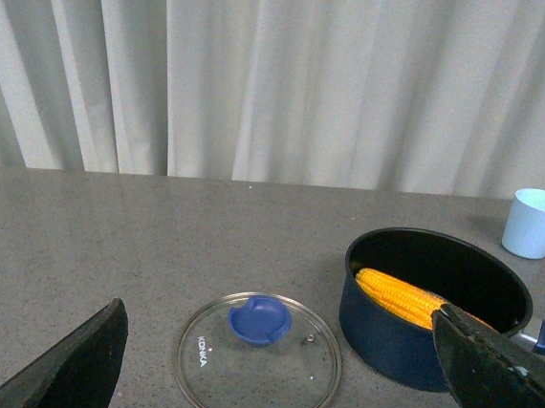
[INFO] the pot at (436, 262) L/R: right
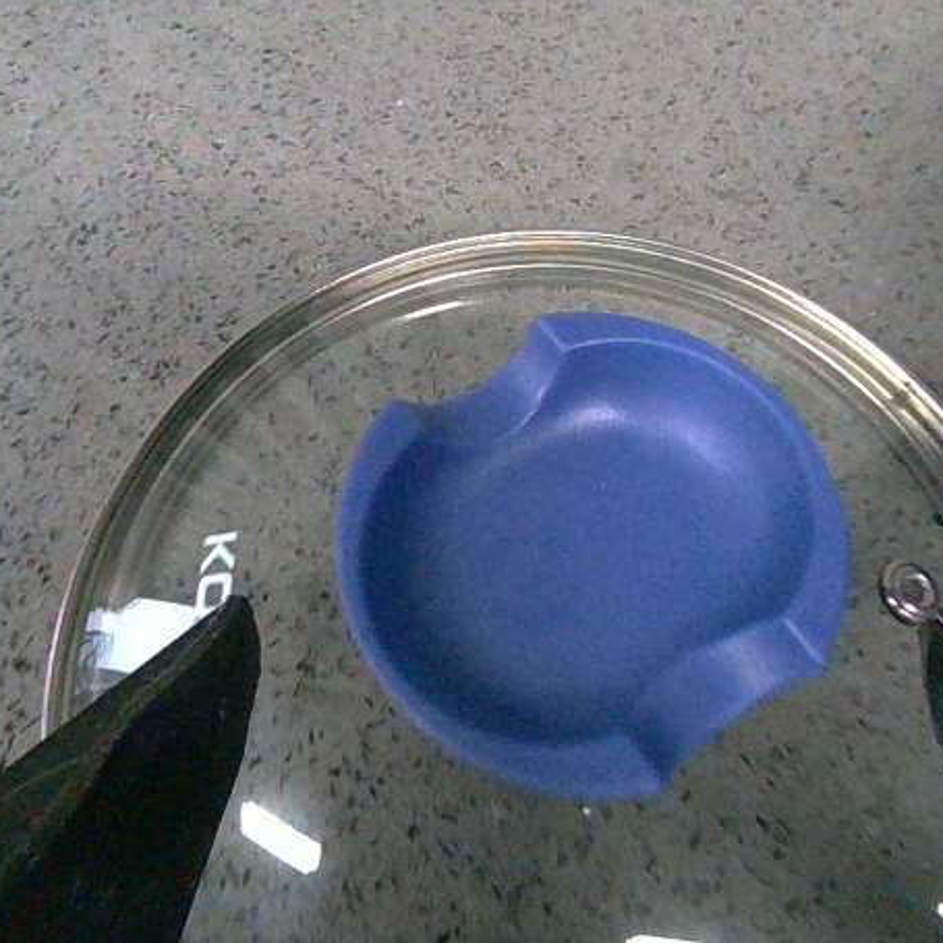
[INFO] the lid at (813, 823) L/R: right
